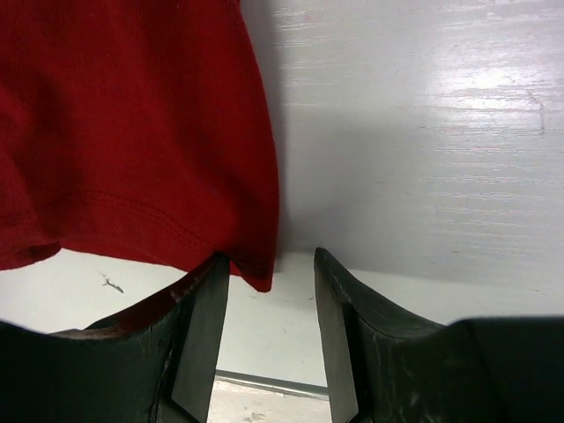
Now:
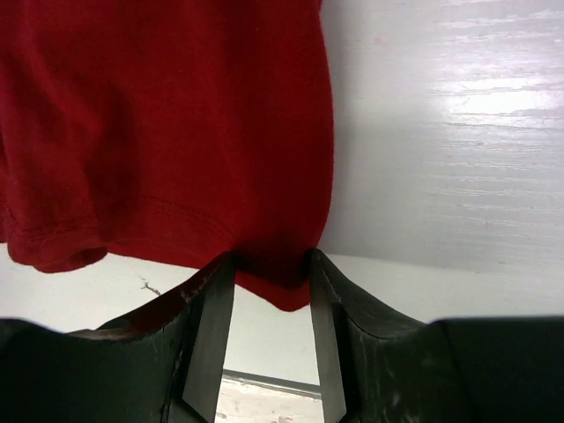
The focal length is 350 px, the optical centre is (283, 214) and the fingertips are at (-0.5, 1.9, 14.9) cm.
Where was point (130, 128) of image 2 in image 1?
[64, 118]
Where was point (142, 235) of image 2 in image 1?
[93, 231]
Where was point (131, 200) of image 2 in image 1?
[77, 195]
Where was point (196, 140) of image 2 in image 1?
[132, 130]
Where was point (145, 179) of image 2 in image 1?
[87, 172]
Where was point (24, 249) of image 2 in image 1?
out of view
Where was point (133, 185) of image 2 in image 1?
[75, 178]
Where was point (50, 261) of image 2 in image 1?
out of view
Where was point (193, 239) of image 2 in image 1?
[145, 234]
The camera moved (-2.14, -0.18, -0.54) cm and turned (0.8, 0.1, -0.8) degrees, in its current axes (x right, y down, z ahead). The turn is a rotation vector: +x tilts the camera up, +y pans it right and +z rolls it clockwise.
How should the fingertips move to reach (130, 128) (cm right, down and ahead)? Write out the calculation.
Match in image 1: (64, 118)
Lens distortion: small
Corrected for the turn = (64, 118) rotated by (-0.8, -0.1, 0.8) degrees = (65, 120)
Shift in x = 65 - 130 = -65 px
Pixels from centre = 65 - 283 = -218 px
Depth = (focal length · move right - pixels from centre · move ahead) / shift = (350 · (-2.14) - (-218) · (-0.54)) / (-65) = (-749 - 117.72) / (-65) = -866.72 / (-65) = 13.3 cm
Right of the camera = (x - centre x) · depth / focal length = (130 - 283) · 13.3 / 350 = -5.8 cm
Down from the camera = (y - centre y) · depth / focal length = (128 - 214) · 13.3 / 350 = -3.3 cm
Offset = (right, down, depth) - fingertips = (-5.8, -3.3, 13.3) - (-0.5, 1.9, 14.9) = (-5.3, -5.2, -1.6) cm
Between the fingers? no
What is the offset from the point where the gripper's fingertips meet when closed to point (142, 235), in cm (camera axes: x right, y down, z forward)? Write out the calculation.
Match in image 1: (93, 231)
Lens distortion: small
Corrected for the turn = (93, 231) rotated by (-0.8, -0.1, 0.8) degrees = (92, 233)
Shift in x = 92 - 142 = -50 px
Pixels from centre = 92 - 283 = -191 px
Depth = (focal length · move right - pixels from centre · move ahead) / shift = (350 · (-2.14) - (-191) · (-0.54)) / (-50) = (-749 - 103.14) / (-50) = -852.14 / (-50) = 17.0 cm
Right of the camera = (x - centre x) · depth / focal length = (142 - 283) · 17.0 / 350 = -6.8 cm
Down from the camera = (y - centre y) · depth / focal length = (235 - 214) · 17.0 / 350 = 1.0 cm
Offset = (right, down, depth) - fingertips = (-6.8, 1.0, 17.0) - (-0.5, 1.9, 14.9) = (-6.3, -0.9, 2.1) cm
Between the fingers? no
